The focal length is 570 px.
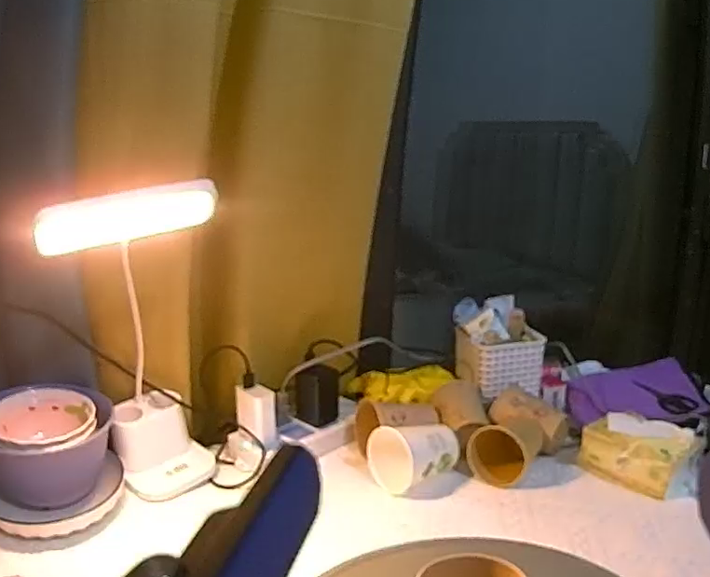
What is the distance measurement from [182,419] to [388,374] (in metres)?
0.270

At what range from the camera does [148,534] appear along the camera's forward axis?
0.495m

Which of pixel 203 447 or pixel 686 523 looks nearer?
pixel 686 523

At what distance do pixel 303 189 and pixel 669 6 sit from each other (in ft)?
3.345

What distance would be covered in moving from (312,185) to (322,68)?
131 millimetres

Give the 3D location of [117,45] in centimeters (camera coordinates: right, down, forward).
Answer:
(-24.8, -23.5, 50.0)

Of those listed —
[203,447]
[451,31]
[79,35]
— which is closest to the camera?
[79,35]

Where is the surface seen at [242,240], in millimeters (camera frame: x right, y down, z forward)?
(-123, -51, 612)

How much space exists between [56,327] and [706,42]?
135.1 centimetres

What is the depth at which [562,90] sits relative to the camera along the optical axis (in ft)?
3.322

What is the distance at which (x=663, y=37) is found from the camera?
1.082 meters

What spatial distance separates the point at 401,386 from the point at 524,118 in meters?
0.556

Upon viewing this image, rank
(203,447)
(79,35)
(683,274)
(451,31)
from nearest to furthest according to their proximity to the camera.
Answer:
(79,35) → (203,447) → (451,31) → (683,274)

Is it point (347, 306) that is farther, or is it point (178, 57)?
point (347, 306)

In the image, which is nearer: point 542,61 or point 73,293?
point 73,293

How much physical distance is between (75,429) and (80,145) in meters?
0.280

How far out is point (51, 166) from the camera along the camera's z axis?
517mm

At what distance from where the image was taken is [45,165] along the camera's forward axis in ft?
1.681

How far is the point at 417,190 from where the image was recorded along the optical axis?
2.917 ft

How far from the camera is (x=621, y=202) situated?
3.831 feet

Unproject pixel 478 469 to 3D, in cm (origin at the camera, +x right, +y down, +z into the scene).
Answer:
(13.4, 20.4, 61.4)

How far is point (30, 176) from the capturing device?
0.508m

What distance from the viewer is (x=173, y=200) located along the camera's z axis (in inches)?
17.58
